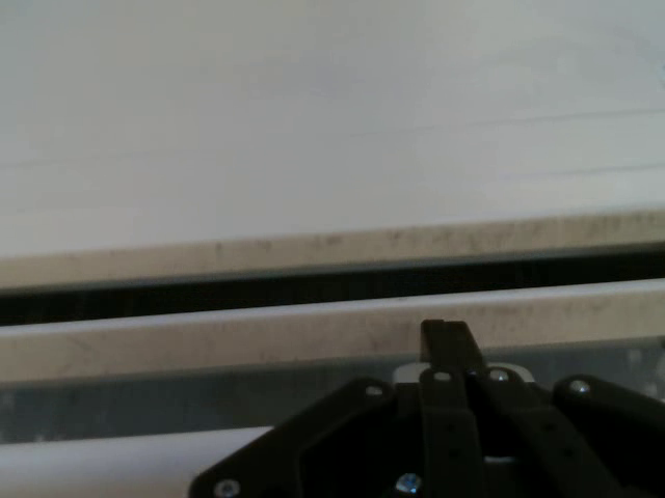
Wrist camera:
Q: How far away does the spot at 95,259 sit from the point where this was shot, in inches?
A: approximately 8.5 in
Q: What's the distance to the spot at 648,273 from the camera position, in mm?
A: approximately 221 mm
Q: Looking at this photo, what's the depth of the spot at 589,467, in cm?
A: approximately 9.9 cm
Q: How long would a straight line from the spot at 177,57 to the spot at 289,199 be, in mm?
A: approximately 120 mm
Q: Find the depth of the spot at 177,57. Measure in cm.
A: approximately 30.0 cm
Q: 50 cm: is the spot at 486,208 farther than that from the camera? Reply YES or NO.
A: NO
